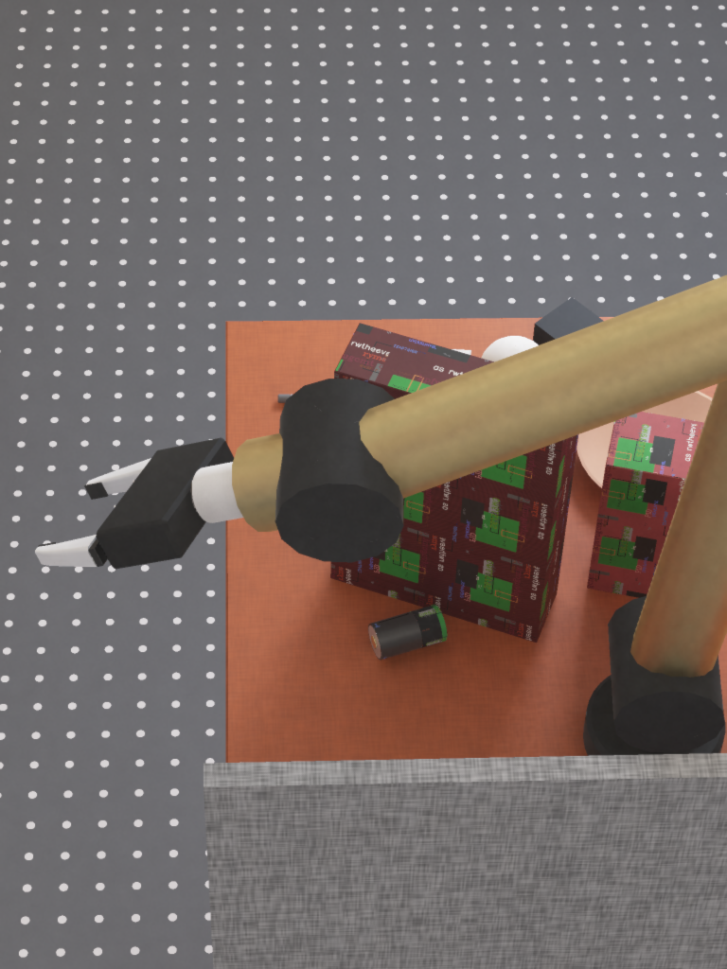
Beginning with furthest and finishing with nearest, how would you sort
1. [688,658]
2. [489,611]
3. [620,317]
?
[489,611], [688,658], [620,317]

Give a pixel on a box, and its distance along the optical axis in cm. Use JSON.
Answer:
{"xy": [639, 499], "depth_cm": 205.9}

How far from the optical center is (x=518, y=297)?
3.589 meters

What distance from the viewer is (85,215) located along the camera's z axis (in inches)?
144.83

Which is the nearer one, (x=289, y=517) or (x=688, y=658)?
(x=289, y=517)

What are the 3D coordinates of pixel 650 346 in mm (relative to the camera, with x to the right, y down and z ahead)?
(193, -92, 1640)

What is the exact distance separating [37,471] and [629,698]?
1576 millimetres

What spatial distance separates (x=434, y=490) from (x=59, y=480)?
1.411m

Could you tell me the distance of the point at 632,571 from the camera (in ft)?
7.002

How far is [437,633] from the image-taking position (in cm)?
210.4

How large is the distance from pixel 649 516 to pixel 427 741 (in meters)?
0.268

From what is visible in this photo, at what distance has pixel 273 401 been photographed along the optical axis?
2.300 m

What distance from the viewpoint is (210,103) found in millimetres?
3843

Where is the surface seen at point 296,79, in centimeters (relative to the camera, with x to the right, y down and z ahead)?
(-10.6, -64.5, 388.4)

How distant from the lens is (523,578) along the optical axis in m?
2.067

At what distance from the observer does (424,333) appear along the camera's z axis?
235.9 cm

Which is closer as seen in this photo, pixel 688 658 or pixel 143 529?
pixel 143 529

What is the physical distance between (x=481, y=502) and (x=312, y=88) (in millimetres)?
1974
